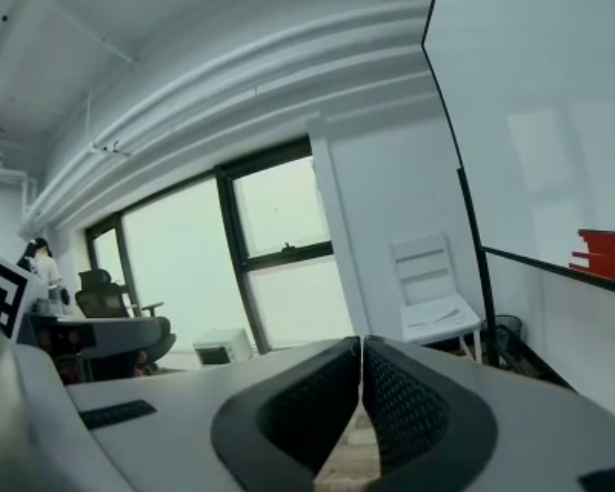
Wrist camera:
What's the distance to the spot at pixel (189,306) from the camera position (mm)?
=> approximately 2348 millimeters
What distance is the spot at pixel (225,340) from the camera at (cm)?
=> approximately 190.0 centimeters
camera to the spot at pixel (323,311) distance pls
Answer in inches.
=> approximately 75.3 inches
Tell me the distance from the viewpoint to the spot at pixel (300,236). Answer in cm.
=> approximately 190.0 centimeters
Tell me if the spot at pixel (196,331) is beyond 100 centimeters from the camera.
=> yes
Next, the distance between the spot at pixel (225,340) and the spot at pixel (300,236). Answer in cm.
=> approximately 106.5 centimeters
